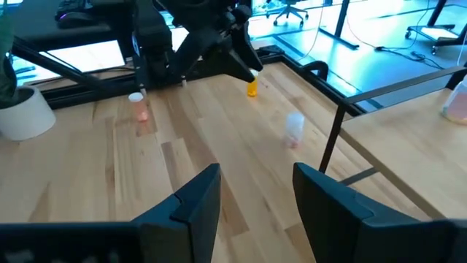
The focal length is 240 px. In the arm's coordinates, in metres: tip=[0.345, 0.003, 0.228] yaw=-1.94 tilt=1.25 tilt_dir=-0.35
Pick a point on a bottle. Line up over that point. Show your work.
Bottle: at (295, 117)
Going straight down, the gripper lands: below the image
Gap right in the image: about 0.085 m
Gap up in the image: about 0.272 m
Image right, in the arm's axes = (cos(yaw), sin(yaw)) = (cos(-1.94), sin(-1.94)) = (-0.361, -0.933)
Image up, in the arm's axes = (-sin(yaw), cos(yaw)) = (0.933, -0.361)
Move = gap right * image right + gap up * image up = 0.085 * (-0.361, -0.933) + 0.272 * (0.933, -0.361) = (0.223, -0.177) m
Goal = tip + move = (0.345, 0.003) + (0.223, -0.177) = (0.568, -0.174) m
Distance to move = sqrt(0.223^2 + (-0.177)^2) = 0.285 m
Already lined up (within 0.02 m)? 0.285 >= 0.02, so no
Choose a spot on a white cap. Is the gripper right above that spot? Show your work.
White cap: at (135, 97)
Going straight down, the gripper lands: below the image
Gap right in the image: about -0.232 m
Gap up in the image: about 0.347 m
Image right, in the arm's axes = (cos(yaw), sin(yaw)) = (cos(-1.94), sin(-1.94)) = (-0.361, -0.933)
Image up, in the arm's axes = (-sin(yaw), cos(yaw)) = (0.933, -0.361)
Move = gap right * image right + gap up * image up = -0.232 * (-0.361, -0.933) + 0.347 * (0.933, -0.361) = (0.408, 0.091) m
Goal = tip + move = (0.345, 0.003) + (0.408, 0.091) = (0.753, 0.094) m
Distance to move = sqrt(0.408^2 + 0.091^2) = 0.418 m
Lined up (within 0.02 m)? 0.418 >= 0.02, so no
